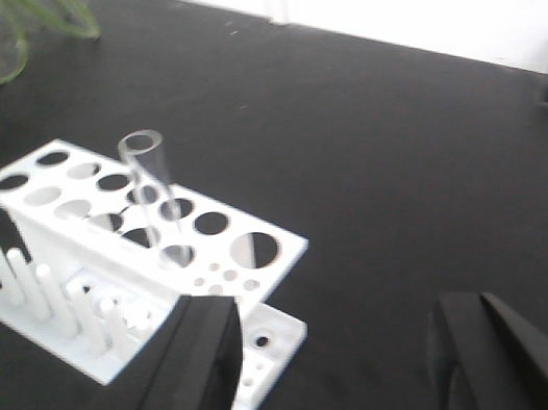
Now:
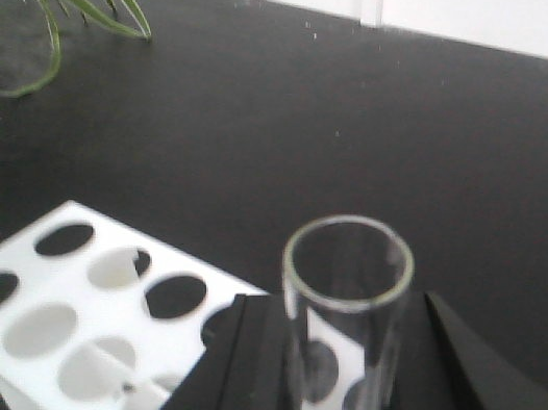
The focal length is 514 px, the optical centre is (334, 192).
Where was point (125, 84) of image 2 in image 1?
[80, 75]
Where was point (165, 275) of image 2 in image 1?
[109, 173]
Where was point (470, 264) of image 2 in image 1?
[318, 183]
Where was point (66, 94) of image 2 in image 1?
[33, 83]
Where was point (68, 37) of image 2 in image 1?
[29, 40]
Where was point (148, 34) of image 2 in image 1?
[95, 35]
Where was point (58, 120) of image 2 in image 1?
[29, 103]
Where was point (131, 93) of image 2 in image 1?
[85, 81]
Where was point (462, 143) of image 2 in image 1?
[332, 109]
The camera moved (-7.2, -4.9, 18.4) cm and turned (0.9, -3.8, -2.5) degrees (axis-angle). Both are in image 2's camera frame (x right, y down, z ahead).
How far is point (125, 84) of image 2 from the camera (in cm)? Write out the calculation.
In image 1: (80, 75)
Lens distortion: small
With the camera's turn undone = (80, 75) rotated by (-0.9, 3.8, 2.5) degrees = (127, 77)
Disparity in y = 77 − 84 = -7 px, too small to triangulate
Depth ≈ 56.2 cm
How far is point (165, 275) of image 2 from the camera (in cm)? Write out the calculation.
In image 1: (109, 173)
Lens distortion: small
With the camera's turn undone = (109, 173) rotated by (-0.9, 3.8, 2.5) degrees = (149, 173)
Disparity in y = 173 − 275 = -102 px
Pixels from centre = 173 − 192 = -19 px
Depth = (focal length × move down − pixels from centre × move ahead) / disparity = (514 × (-4.9) − (-19) × 18.4) / (-102) = (-2518.6 − (-349.6)) / (-102) = -2169 / (-102) = 21.3 cm
